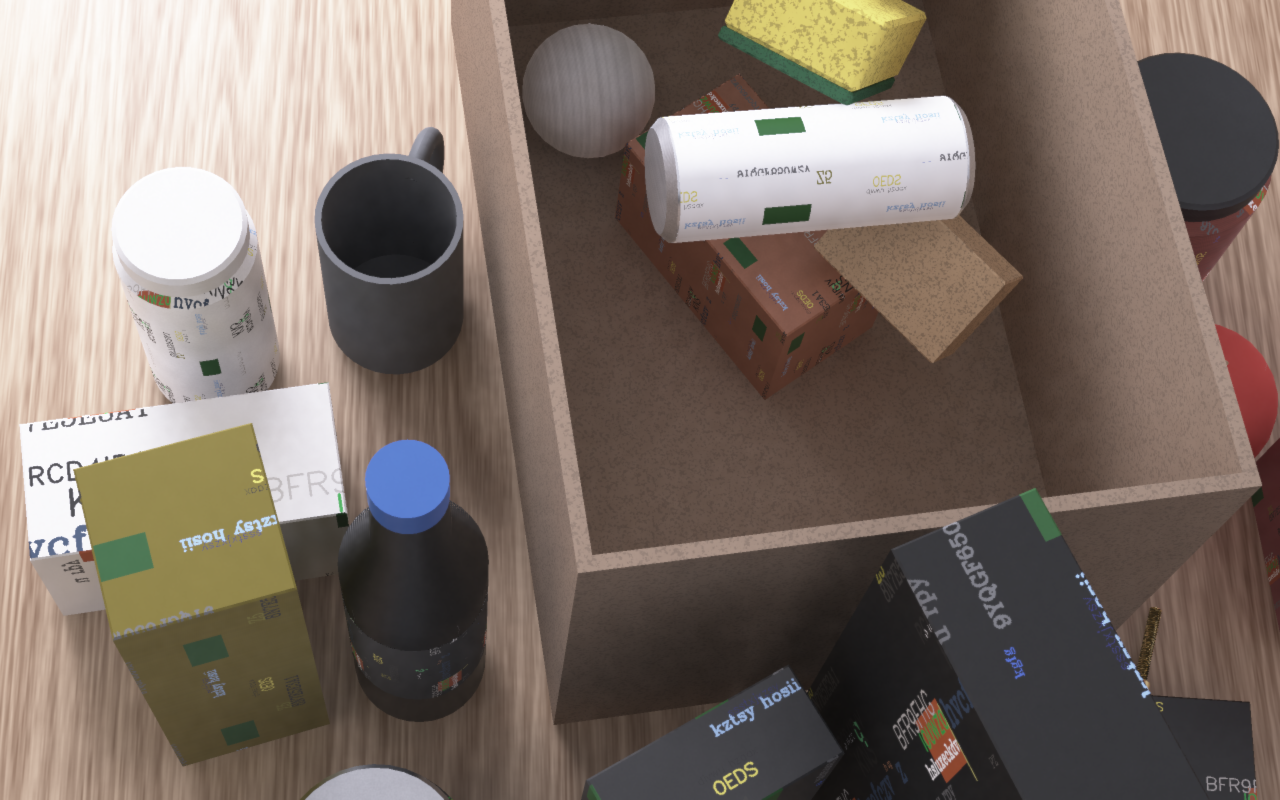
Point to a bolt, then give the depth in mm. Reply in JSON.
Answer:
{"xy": [1148, 643], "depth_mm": 963}

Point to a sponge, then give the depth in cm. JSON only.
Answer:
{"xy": [828, 41], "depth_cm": 86.0}

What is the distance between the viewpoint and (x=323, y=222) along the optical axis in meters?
0.926

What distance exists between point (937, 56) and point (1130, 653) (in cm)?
33.4

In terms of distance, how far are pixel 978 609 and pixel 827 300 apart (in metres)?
0.310

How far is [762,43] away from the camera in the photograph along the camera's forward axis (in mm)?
869

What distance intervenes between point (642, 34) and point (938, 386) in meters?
0.247

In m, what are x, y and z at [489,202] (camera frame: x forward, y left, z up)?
(0.950, 0.070, 0.092)

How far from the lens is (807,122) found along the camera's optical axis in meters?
0.853

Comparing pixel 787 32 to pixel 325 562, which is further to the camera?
pixel 325 562

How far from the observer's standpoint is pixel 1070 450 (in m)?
0.952

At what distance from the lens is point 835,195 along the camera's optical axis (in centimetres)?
85.2

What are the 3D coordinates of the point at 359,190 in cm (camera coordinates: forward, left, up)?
(94.7, 13.0, 9.7)

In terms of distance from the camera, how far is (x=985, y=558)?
661 millimetres

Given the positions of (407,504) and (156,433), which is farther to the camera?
(156,433)

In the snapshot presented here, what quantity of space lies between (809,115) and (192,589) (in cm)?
32.2

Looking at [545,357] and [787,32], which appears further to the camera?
[787,32]

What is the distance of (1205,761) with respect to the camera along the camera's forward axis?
3.028 feet

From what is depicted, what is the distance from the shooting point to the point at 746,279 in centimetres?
94.2
